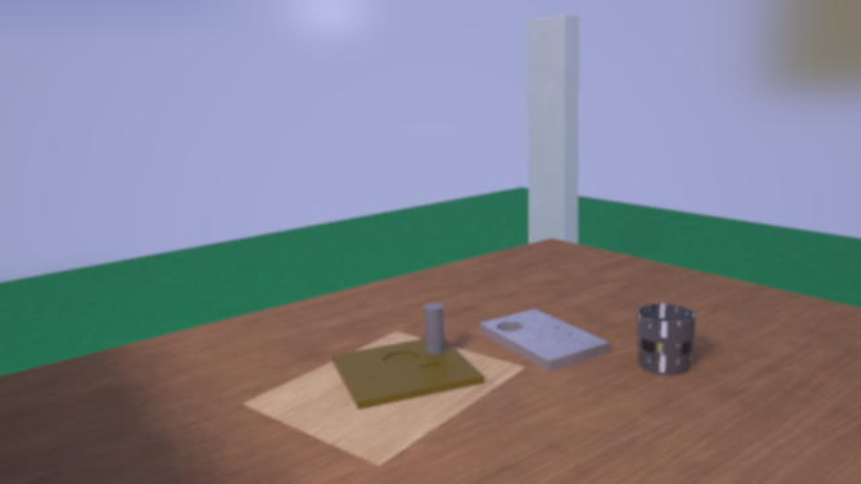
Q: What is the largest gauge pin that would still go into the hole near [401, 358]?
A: around 2.0 in
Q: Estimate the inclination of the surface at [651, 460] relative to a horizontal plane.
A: around 0 degrees
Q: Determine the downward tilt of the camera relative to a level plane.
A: around 14 degrees
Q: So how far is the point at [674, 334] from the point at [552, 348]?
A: around 6.5 in
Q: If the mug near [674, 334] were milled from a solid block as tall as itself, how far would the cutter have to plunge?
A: around 2.8 in
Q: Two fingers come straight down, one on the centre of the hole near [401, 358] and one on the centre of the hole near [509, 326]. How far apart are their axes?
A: around 7.3 in
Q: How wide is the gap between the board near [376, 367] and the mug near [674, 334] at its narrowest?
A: around 8.4 in
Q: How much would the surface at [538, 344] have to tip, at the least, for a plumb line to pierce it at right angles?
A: around 1 degree
